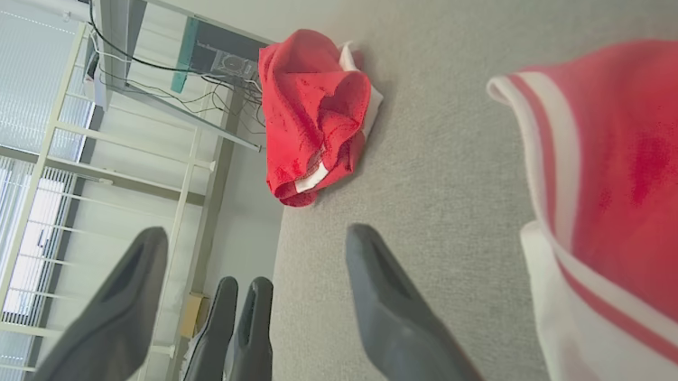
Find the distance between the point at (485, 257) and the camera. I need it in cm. 22
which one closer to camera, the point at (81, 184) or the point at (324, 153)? point at (324, 153)
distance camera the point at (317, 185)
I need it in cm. 37
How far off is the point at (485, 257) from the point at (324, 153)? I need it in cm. 17
